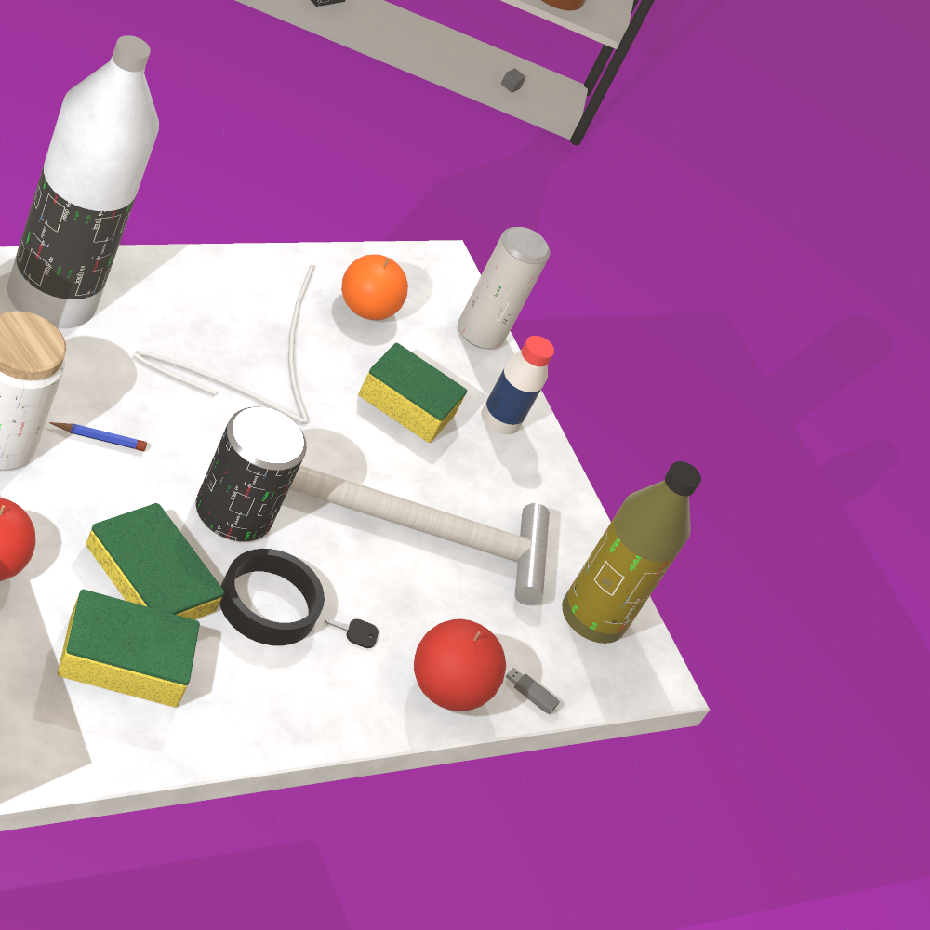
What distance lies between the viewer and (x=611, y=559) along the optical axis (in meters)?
2.056

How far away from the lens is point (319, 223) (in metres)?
3.821

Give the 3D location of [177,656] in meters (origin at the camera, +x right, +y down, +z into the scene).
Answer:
(-0.242, 0.160, 1.881)

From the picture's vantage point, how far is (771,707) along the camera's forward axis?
344.3 centimetres

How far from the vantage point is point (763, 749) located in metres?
3.378

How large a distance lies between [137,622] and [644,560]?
46.6cm

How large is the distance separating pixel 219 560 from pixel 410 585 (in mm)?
184

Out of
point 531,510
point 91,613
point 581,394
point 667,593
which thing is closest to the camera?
point 91,613

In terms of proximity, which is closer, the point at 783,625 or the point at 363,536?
the point at 363,536

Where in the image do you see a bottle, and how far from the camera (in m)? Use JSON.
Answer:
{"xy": [518, 386], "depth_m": 2.222}

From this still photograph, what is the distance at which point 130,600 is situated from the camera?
1.942 m

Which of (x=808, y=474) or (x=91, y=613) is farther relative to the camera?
(x=808, y=474)

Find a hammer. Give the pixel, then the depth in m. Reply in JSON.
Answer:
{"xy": [445, 525], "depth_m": 2.121}

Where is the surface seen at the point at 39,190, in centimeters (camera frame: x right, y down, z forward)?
(-39.0, -25.2, 205.6)

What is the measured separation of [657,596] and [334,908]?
0.849 m

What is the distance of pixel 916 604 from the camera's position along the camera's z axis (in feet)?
12.219

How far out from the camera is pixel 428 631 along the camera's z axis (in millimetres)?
1988

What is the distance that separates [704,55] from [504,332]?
2.443 meters

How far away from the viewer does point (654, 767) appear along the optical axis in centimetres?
327.5
